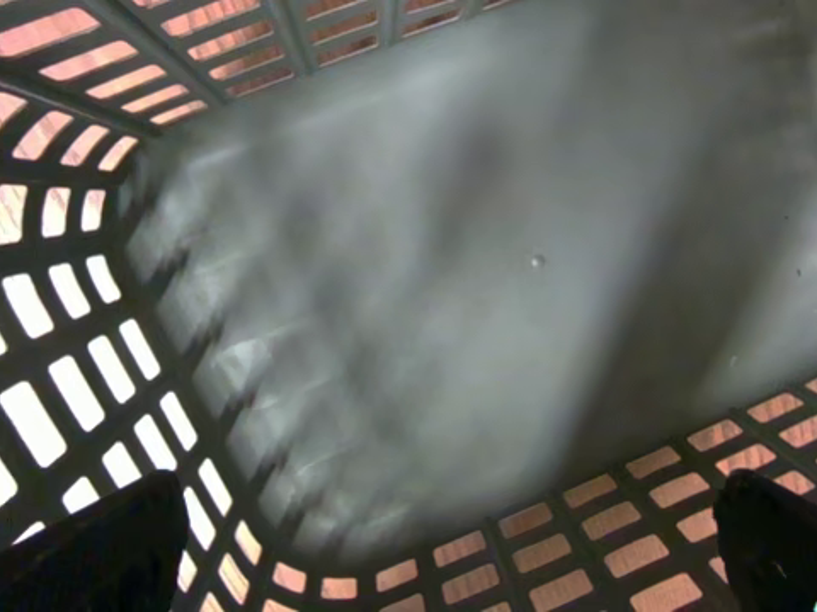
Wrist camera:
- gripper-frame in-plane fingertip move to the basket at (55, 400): Left by 13 cm, down by 3 cm
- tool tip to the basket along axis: 8 cm
